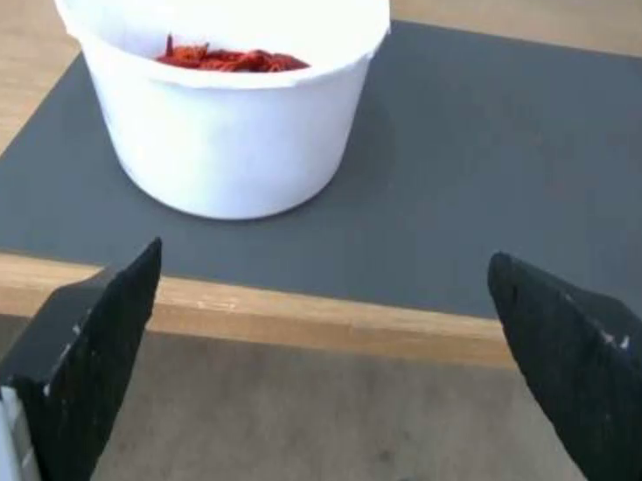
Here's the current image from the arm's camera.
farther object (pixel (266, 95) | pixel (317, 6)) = pixel (317, 6)
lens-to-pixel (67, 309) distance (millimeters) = 88
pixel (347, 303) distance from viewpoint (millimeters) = 281
